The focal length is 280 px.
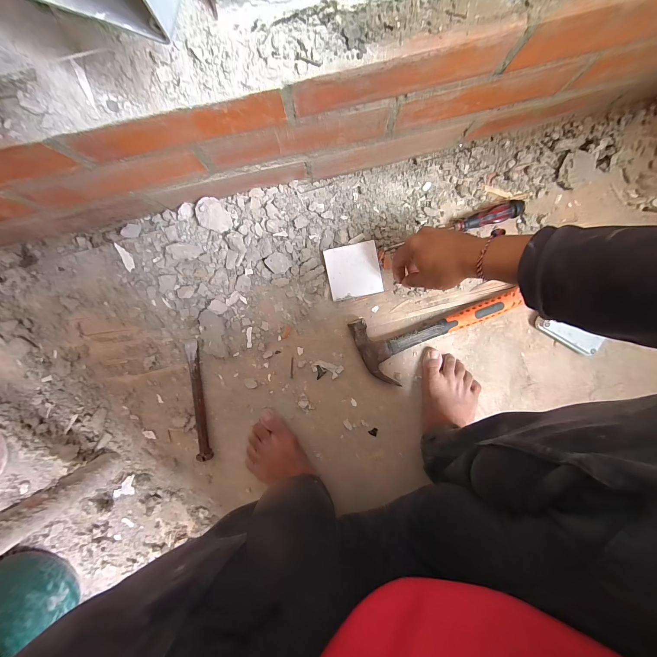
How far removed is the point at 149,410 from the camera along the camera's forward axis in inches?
19.45

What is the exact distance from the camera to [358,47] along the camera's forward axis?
0.262 metres

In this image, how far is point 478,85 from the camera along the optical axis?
334 mm

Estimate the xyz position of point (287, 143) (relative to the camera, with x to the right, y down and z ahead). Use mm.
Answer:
(-53, -237, 364)

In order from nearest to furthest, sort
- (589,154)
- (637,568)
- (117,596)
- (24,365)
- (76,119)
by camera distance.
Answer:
(637,568)
(117,596)
(76,119)
(589,154)
(24,365)

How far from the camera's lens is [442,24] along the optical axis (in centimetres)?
26.0

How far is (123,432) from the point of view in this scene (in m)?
0.499

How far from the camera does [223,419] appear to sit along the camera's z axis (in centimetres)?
49.8

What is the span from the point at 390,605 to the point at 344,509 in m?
0.355

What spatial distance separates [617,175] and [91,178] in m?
0.763

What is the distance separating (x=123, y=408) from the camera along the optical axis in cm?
49.2

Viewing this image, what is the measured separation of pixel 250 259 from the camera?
463 mm

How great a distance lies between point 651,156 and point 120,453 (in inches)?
39.66

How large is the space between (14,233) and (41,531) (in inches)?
20.06

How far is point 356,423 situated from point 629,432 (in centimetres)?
37.8

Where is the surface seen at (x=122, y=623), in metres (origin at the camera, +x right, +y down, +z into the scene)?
(-0.114, 0.164, 0.157)

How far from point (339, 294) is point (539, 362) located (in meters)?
0.357

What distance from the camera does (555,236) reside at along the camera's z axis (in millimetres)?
247

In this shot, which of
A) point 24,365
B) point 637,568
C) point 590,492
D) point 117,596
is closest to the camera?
point 637,568

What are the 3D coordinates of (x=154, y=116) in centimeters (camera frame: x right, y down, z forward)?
(-16.7, -20.3, 27.2)

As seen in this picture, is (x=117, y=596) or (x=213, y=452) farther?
(x=213, y=452)

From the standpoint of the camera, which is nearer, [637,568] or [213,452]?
[637,568]

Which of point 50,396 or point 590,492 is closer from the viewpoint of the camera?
point 590,492
